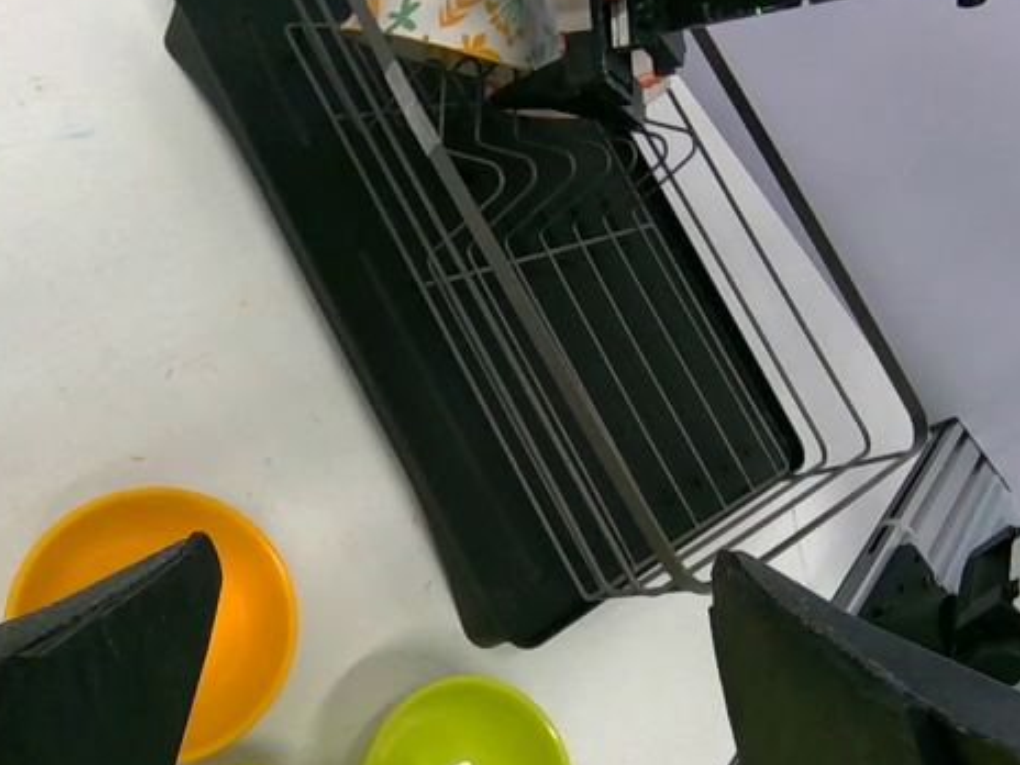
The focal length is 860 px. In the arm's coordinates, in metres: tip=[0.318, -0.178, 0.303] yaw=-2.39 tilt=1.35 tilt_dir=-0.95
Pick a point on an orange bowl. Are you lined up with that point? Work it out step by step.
Orange bowl: pixel (119, 528)
Where the gripper would land if lowered straight down: (152, 740)
Error right in the picture: about -0.035 m
Error up in the picture: about 0.078 m
Picture right, in the arm's axes = (cos(yaw), sin(yaw)) = (cos(-2.39), sin(-2.39)) = (-0.731, -0.683)
Picture up, in the arm's axes = (-sin(yaw), cos(yaw)) = (0.683, -0.731)
Move = error right * picture right + error up * picture up = -0.035 * (-0.731, -0.683) + 0.078 * (0.683, -0.731) = (0.079, -0.033) m
Goal = tip + move = (0.318, -0.178) + (0.079, -0.033) = (0.397, -0.211) m
Length of the move = sqrt(0.079^2 + (-0.033)^2) = 0.086 m
Lined up (within 0.02 m)? 0.086 >= 0.02, so no
